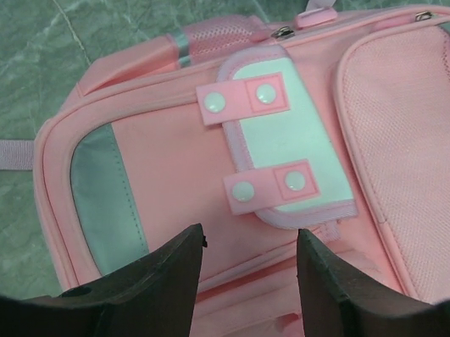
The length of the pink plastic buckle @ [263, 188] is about 55mm.
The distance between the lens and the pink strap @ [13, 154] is 292mm.
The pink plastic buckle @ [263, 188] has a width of 24mm.
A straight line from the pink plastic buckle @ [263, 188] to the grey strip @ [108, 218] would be 92mm long.
